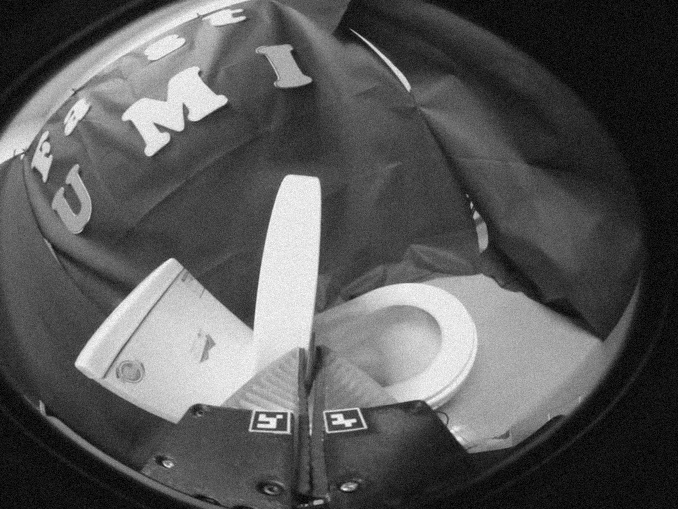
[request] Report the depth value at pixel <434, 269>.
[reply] 94.9 centimetres.
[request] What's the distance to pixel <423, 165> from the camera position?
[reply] 76.8 centimetres.
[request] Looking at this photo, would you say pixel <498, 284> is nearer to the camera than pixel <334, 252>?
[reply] Yep.
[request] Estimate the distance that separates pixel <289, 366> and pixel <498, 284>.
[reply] 88.9 centimetres.
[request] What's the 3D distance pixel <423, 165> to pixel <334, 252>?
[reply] 55.3 centimetres.
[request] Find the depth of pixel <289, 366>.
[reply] 11.1 centimetres.
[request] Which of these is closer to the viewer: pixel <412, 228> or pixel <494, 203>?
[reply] Pixel <494, 203>.
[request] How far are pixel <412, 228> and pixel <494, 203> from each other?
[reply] 38.7 centimetres.
